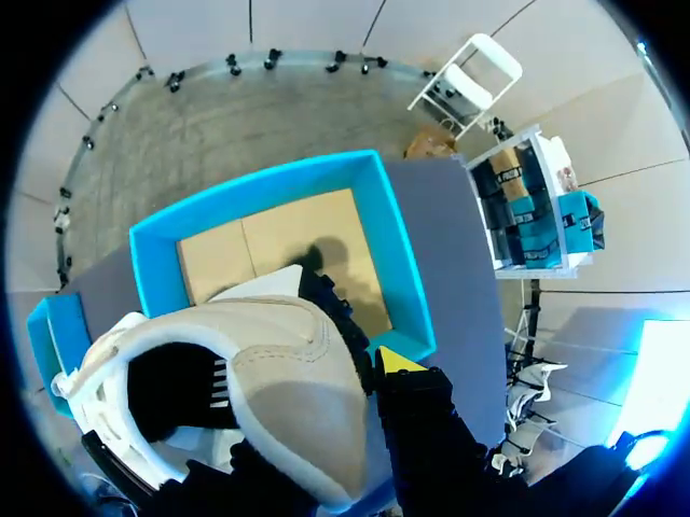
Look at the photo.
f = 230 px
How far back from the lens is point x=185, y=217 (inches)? The camera is 9.8 in from point x=185, y=217.
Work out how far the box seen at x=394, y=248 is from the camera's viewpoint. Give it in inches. Maybe 12.9 in.
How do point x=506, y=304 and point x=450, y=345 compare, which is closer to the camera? point x=450, y=345
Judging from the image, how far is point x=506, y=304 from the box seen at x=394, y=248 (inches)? I'd say 69.1 in.
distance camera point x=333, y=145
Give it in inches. It's 47.1 in away.
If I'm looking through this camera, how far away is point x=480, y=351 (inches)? I'd say 19.7 in.
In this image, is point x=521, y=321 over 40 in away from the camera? Yes.
